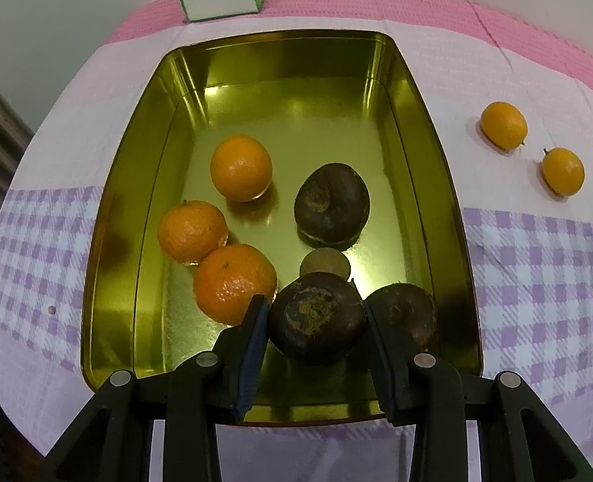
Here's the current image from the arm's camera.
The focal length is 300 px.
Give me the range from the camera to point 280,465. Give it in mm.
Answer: approx. 122 millimeters
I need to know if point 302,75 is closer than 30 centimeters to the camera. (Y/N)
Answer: Y
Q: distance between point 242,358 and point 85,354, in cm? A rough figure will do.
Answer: approx. 9 centimeters
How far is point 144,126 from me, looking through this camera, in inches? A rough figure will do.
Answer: approx. 6 inches
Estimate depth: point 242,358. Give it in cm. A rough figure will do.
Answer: approx. 8 centimeters
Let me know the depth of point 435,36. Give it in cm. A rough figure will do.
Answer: approx. 24 centimeters
